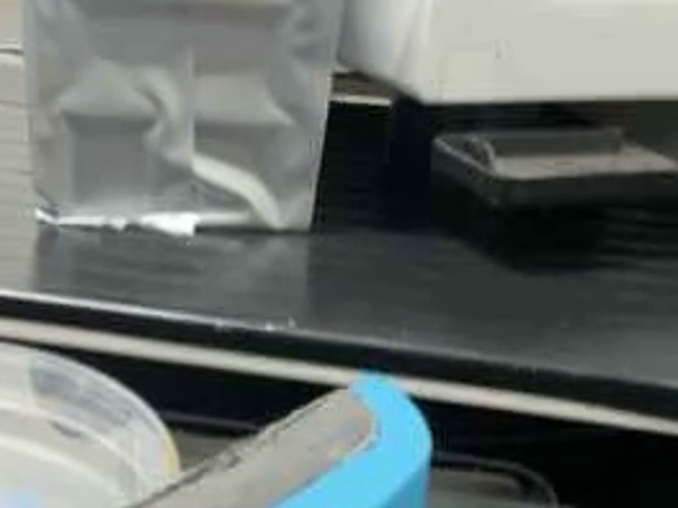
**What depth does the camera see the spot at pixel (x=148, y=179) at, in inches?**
13.4 in

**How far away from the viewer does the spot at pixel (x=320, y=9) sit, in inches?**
12.9 in

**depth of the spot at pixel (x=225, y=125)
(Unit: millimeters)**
338 mm

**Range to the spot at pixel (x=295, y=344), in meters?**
0.286 m

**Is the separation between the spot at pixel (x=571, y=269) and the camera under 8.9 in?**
No

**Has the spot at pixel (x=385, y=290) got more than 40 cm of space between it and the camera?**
No

